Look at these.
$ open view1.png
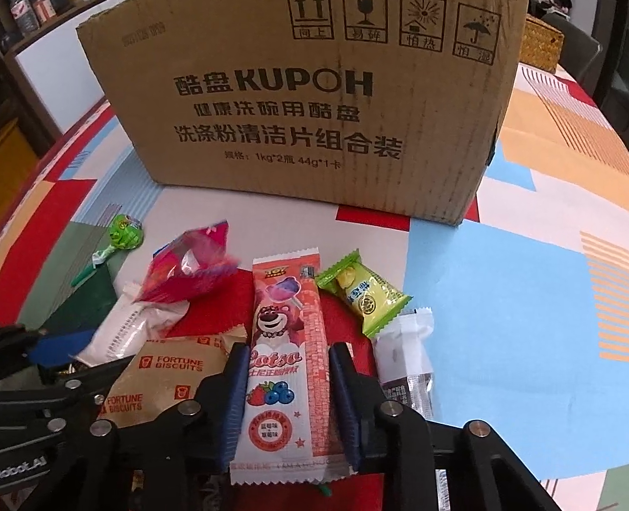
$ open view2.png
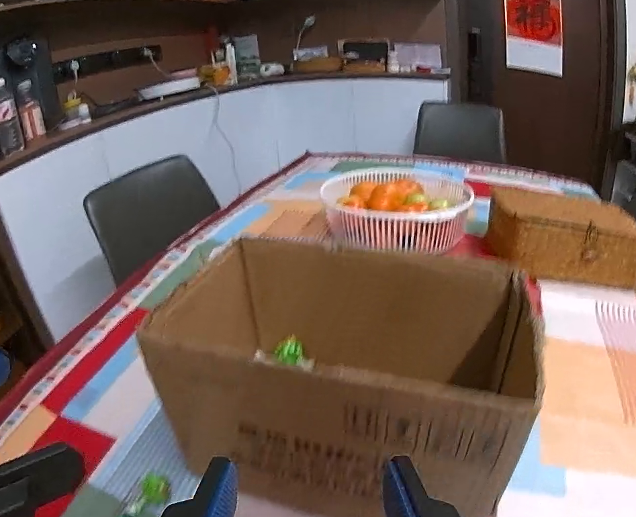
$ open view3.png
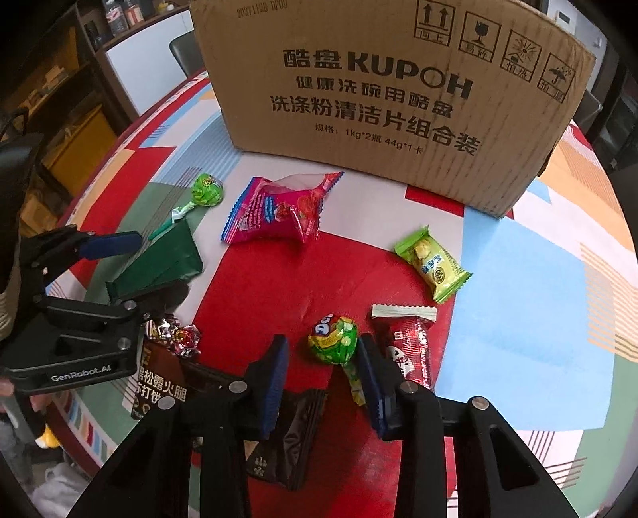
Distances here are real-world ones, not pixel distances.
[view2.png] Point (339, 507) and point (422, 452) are 9.5 centimetres apart.
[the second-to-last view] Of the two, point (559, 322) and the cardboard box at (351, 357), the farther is point (559, 322).
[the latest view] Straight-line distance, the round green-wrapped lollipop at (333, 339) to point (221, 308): 7.7 centimetres.
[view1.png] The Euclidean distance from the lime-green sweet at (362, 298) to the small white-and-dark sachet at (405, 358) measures 3.6 centimetres.
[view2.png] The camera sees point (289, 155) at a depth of 219.3 centimetres.
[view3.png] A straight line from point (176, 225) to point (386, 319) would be 16.1 centimetres long.
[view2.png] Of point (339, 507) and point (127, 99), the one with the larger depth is point (127, 99).
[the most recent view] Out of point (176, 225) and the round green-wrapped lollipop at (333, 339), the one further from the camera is point (176, 225).
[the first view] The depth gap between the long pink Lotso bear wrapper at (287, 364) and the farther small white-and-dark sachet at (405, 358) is 2.5 centimetres.
